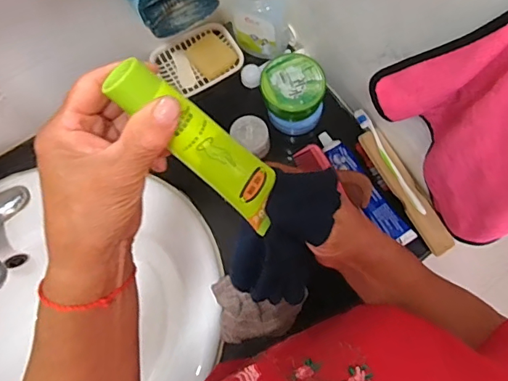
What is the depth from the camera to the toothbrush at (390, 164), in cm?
69.1
